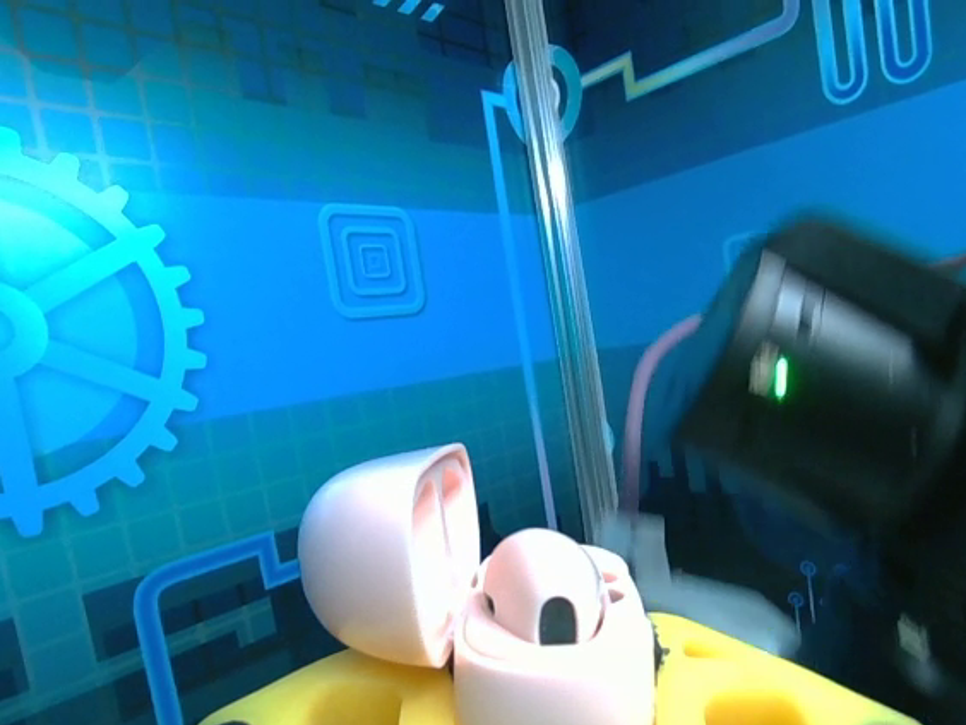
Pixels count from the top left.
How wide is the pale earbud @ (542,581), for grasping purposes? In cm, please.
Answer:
1.3 centimetres, roughly.
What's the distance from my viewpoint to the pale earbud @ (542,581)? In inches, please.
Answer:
It's 2.7 inches away.
